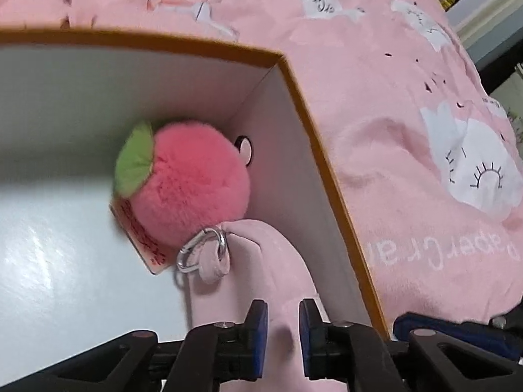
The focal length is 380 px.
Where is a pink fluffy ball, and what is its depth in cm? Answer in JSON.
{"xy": [197, 186], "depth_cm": 21.6}
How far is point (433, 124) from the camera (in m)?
0.366
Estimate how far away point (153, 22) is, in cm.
29.4
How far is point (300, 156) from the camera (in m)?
0.218
